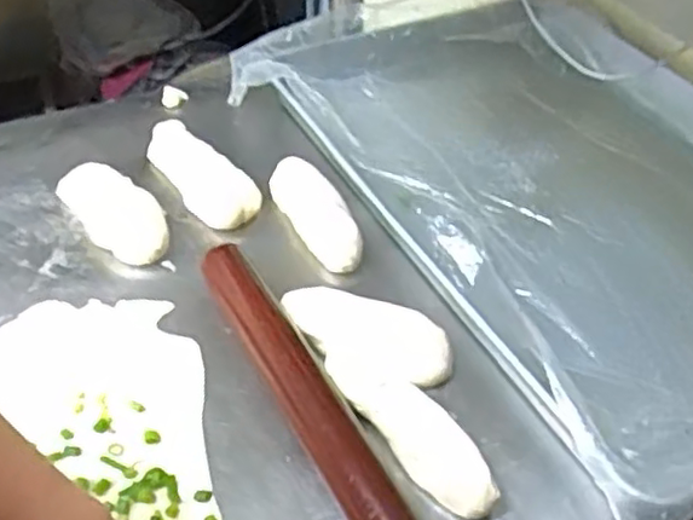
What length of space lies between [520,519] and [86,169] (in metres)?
0.500

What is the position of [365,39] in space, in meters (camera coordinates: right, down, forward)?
(0.022, -0.249, 0.862)

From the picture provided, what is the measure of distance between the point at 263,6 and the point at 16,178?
1083 millimetres

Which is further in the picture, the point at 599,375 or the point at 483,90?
the point at 483,90

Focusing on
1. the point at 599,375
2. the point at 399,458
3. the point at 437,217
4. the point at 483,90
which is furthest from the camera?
the point at 483,90

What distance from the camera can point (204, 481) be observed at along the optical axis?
1.677 ft

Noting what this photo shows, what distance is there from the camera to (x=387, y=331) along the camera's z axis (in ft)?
1.898

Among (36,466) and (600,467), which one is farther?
(600,467)

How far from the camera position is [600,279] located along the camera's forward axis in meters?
0.655

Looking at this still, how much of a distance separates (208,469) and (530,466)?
22.0 cm

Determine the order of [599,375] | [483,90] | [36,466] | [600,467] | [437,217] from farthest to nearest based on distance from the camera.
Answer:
1. [483,90]
2. [437,217]
3. [599,375]
4. [600,467]
5. [36,466]

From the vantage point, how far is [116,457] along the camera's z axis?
1.737 ft

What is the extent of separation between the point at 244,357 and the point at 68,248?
211 millimetres

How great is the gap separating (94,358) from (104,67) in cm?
154.0

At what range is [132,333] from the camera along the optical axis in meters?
0.607

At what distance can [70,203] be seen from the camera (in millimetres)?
725

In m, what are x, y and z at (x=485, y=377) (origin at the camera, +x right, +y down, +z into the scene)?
(0.105, 0.089, 0.574)

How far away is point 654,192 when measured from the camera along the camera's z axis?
0.747m

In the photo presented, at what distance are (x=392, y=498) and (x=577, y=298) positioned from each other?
0.270m

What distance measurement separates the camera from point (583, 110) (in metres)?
0.821

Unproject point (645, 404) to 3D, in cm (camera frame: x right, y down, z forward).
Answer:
(21.7, 10.5, 54.5)

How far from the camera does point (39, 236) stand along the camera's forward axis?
69.6cm

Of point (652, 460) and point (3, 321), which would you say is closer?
point (652, 460)
